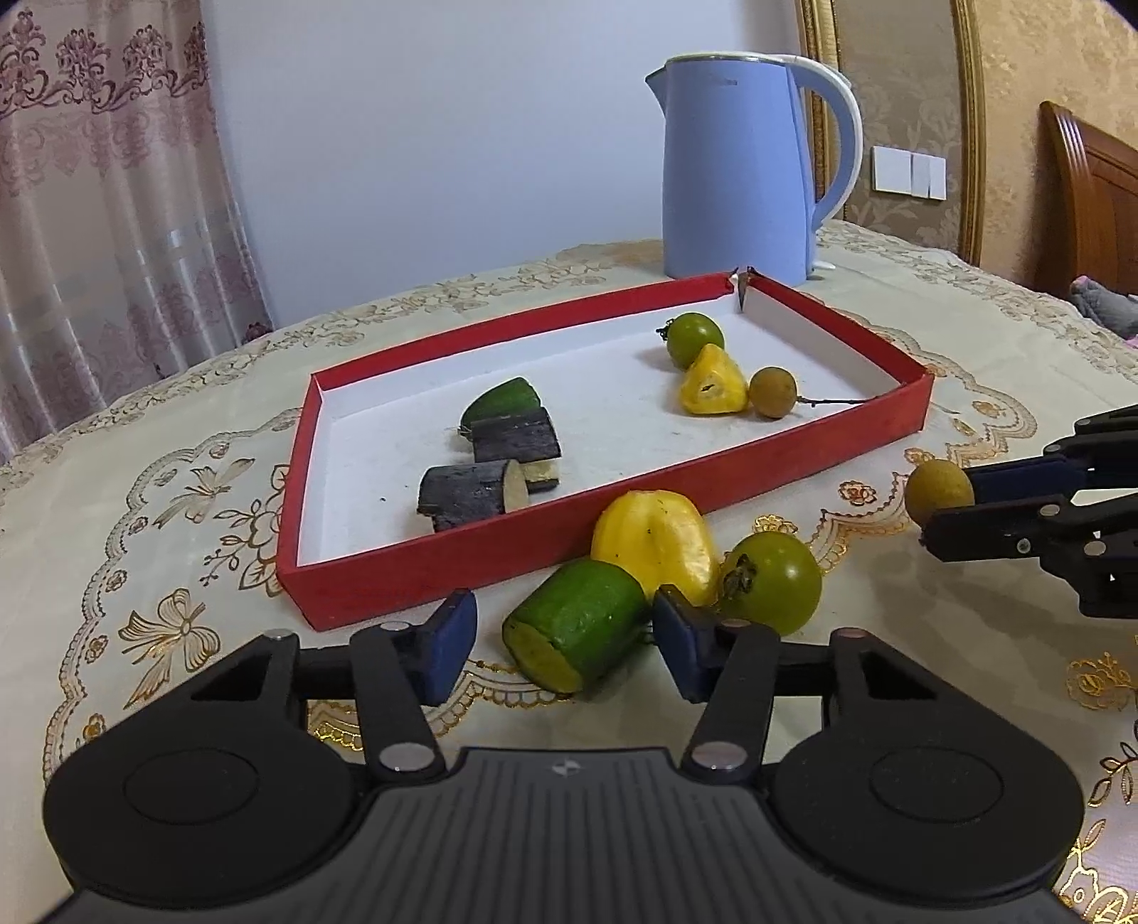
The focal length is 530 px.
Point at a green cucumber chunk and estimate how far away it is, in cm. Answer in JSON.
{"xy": [577, 626], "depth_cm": 14.6}
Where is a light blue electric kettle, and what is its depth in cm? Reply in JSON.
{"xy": [740, 163], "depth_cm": 39.8}
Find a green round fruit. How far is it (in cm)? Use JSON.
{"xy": [772, 583], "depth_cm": 15.1}
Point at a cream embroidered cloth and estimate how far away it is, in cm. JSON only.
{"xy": [143, 511], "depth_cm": 27.1}
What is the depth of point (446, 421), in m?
0.303
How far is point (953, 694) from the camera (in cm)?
6.1
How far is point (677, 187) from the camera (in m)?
0.444
